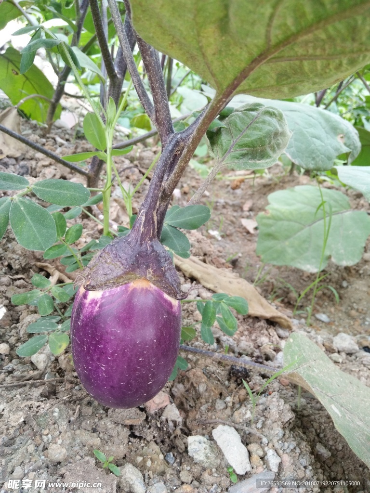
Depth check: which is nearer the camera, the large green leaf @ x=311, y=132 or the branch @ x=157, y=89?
The branch
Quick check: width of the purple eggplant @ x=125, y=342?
9.1 cm
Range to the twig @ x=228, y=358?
53.8 cm
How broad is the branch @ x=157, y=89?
1.1 cm
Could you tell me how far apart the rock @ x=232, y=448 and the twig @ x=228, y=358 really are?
8.2 cm
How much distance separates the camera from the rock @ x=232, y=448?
48.9 cm
